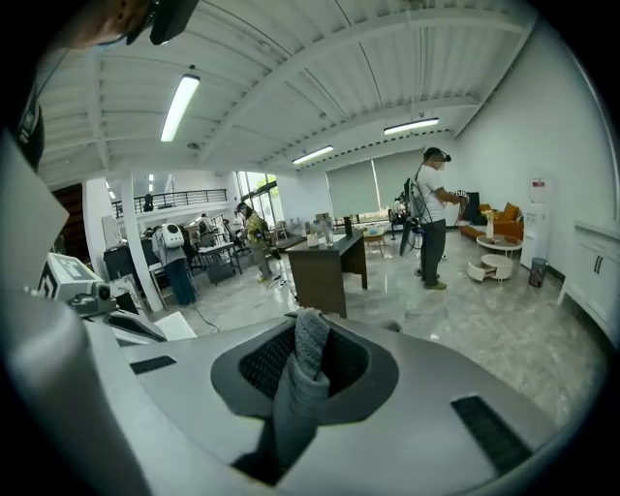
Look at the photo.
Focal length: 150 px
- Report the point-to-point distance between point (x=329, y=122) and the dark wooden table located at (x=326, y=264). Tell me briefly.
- About 3.17 metres.
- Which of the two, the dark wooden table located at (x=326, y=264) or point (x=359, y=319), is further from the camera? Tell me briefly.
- point (x=359, y=319)
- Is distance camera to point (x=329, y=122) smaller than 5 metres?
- Yep
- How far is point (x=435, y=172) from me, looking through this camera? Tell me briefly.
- Its depth is about 1.11 metres.
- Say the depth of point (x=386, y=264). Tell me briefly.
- It's about 2.30 metres away.
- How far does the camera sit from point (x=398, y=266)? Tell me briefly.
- About 2.10 metres from the camera.
